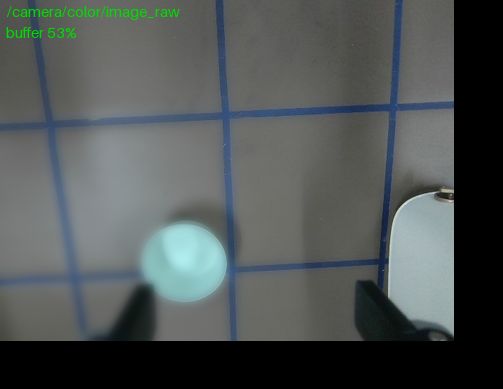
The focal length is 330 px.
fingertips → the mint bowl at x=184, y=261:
365 millimetres
